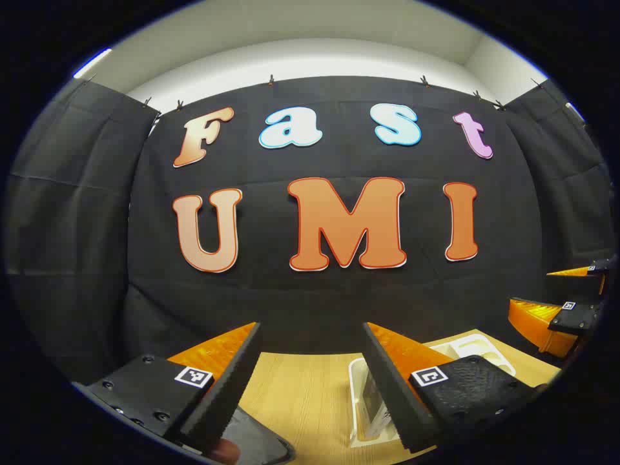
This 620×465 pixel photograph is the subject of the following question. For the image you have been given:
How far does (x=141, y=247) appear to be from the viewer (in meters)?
0.723

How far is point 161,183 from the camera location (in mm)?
713

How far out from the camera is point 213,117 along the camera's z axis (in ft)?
2.254

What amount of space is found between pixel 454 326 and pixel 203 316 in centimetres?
104.3

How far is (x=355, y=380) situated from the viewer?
338 mm

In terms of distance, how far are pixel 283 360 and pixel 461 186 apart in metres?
0.970

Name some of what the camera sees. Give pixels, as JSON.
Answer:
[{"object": "white rack-style bookshelf", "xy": [355, 387]}, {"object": "wooden table", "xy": [296, 400]}]

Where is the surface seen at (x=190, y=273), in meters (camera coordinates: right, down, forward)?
(-0.470, 0.180, 0.704)

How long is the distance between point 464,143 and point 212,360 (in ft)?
3.194

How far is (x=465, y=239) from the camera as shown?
58.5 cm

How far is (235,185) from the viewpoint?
0.672m

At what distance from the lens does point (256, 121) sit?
67.6cm

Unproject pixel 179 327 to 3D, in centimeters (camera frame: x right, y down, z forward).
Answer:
(-60.4, 49.6, 72.3)

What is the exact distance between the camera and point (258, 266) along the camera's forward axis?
2.198ft

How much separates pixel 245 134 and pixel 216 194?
28.3 centimetres
